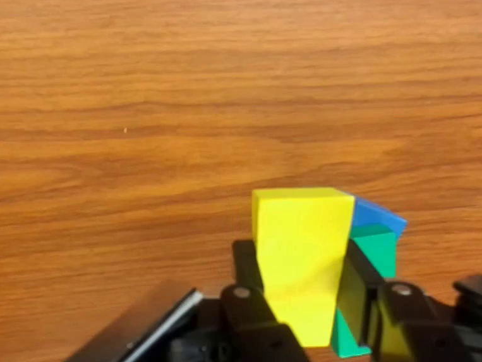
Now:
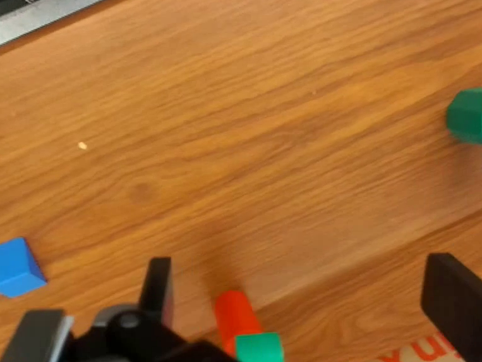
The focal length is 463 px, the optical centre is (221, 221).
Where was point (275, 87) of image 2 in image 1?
[76, 107]
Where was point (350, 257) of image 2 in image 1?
hidden
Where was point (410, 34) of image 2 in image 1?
[256, 102]
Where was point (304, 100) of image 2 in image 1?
[110, 135]
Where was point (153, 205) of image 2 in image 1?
out of view
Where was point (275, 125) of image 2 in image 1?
[67, 153]
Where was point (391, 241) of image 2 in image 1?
hidden
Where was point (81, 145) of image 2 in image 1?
out of view
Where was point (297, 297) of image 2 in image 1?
out of view
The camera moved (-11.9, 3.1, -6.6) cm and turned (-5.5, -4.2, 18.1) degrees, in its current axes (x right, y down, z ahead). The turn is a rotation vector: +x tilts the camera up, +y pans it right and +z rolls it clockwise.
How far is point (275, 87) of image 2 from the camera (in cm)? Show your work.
Same point in image 1: (76, 107)
Lens distortion: small
With the camera's turn undone = (76, 107) rotated by (5.5, 4.2, -18.1) degrees = (74, 109)
Shift in x = 74 - 275 = -201 px
Pixels from centre = 74 - 221 = -147 px
Depth = (focal length * move right - pixels from centre * move ahead) / shift = (463 * (-11.9) - (-147) * (-6.6)) / (-201) = (-5509.7 - 970.2) / (-201) = -6479.9 / (-201) = 32.2 cm
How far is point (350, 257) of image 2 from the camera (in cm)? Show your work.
Same point in image 1: hidden, so can't triangulate
Estimated depth: about 37.3 cm
